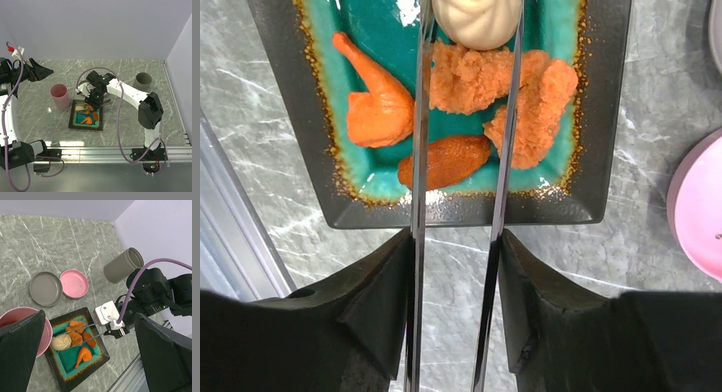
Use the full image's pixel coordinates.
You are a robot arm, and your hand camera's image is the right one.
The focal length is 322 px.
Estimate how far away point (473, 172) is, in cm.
22.6
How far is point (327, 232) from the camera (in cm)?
28.7
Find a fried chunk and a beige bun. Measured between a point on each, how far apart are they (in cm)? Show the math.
Fried chunk: pixel (465, 78), depth ≈ 16.8 cm
Beige bun: pixel (477, 20), depth ≈ 15.2 cm
Offset in the image plane ≈ 2.3 cm
Depth offset = 16.8 - 15.2 = 1.6 cm
Straight-line distance = sqrt(offset in the image plane^2 + depth offset^2) = sqrt(2.3^2 + 1.6^2) = 2.8 cm
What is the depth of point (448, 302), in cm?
30.8
